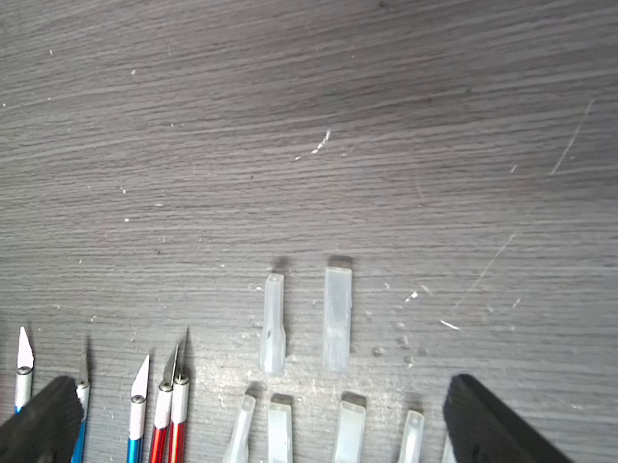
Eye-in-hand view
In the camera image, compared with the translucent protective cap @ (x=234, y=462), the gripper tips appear higher.
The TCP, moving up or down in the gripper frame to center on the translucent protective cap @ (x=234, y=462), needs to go 12 centimeters down.
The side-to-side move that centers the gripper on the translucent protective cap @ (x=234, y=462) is 2 centimeters left.
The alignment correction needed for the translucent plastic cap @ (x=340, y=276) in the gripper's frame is 3 centimeters right and 3 centimeters down.
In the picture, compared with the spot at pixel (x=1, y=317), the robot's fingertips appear lower.
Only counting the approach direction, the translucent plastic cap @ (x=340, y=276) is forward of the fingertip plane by 7 centimeters.
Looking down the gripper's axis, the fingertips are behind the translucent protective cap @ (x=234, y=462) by 5 centimeters.
